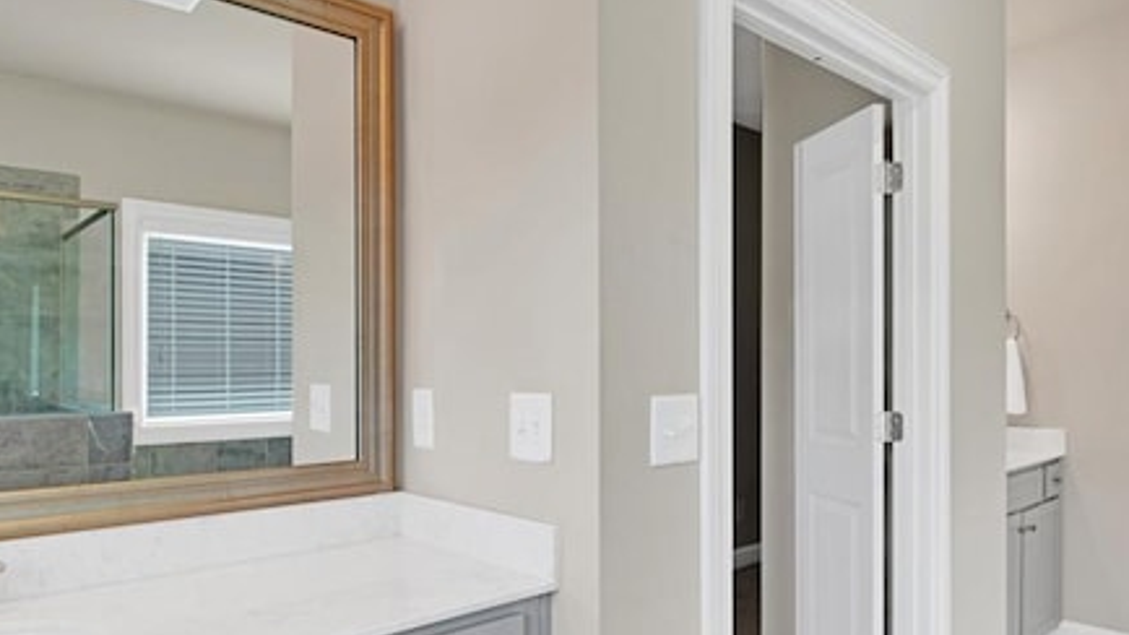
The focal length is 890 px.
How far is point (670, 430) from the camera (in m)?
1.644
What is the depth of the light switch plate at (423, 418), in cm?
194.8
